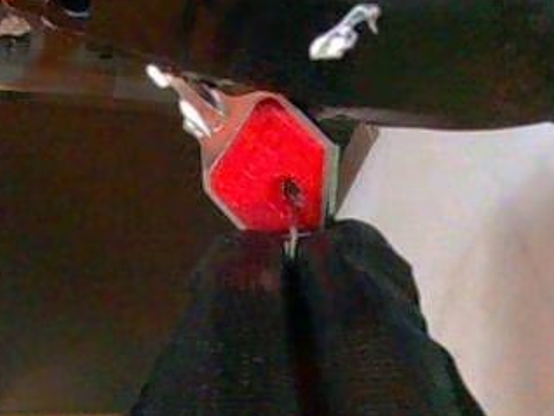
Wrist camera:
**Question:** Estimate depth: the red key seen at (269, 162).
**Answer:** 103 millimetres

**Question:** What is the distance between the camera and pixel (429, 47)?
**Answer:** 86 millimetres

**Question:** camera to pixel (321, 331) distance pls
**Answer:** 72 millimetres

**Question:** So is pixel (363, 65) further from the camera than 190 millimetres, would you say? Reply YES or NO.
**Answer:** NO

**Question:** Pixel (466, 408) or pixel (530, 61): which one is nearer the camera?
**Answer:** pixel (466, 408)

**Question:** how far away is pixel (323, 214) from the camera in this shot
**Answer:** 103 millimetres

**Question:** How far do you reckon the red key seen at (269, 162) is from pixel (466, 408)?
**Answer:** 48 millimetres

